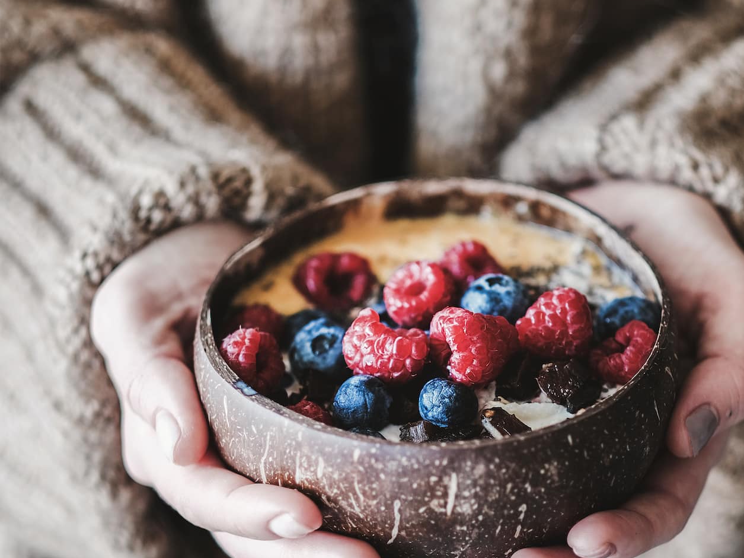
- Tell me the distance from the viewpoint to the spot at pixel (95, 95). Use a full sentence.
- Seen from the camera, the spot at pixel (95, 95) lies at a depth of 455 mm.
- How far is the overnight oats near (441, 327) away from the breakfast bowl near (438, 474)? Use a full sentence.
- Measured point to point, the overnight oats near (441, 327) and the breakfast bowl near (438, 474) are 48 mm apart.
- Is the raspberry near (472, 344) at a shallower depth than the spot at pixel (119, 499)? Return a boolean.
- true
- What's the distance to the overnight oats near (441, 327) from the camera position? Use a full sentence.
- The range from the camera to the overnight oats near (441, 327) is 334 mm.
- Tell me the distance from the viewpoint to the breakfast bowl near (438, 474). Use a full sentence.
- The distance from the camera to the breakfast bowl near (438, 474) comes out to 306 mm.
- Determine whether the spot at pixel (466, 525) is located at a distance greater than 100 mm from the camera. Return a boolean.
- true
